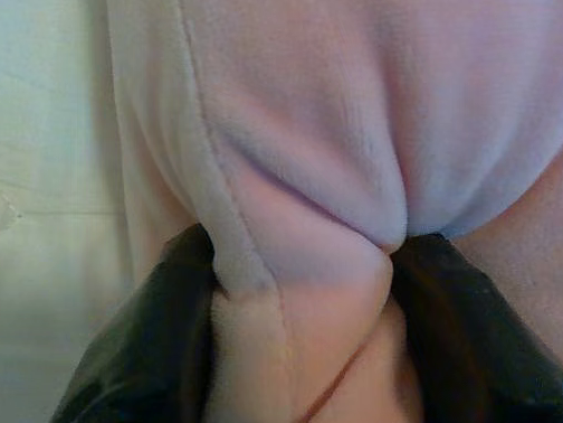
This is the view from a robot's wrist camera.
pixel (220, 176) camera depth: 6.8 cm
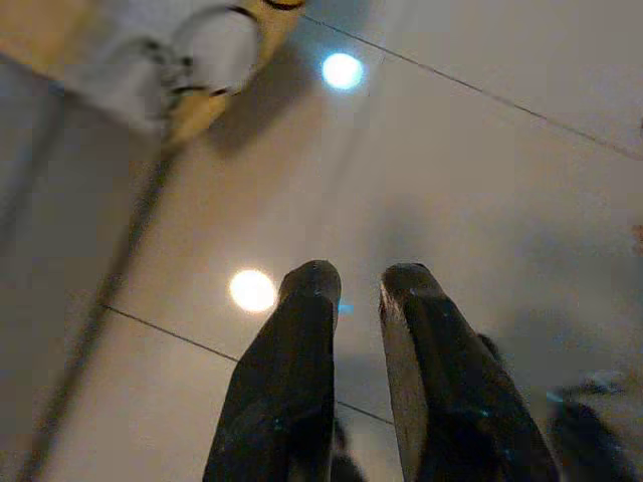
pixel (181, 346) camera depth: 63.8 cm
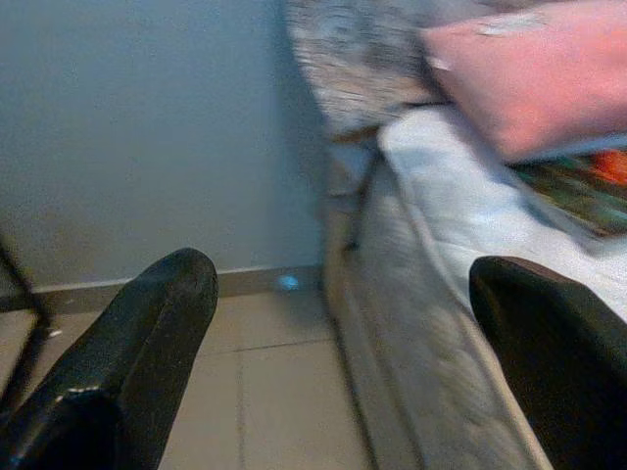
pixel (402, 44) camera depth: 60.0 cm
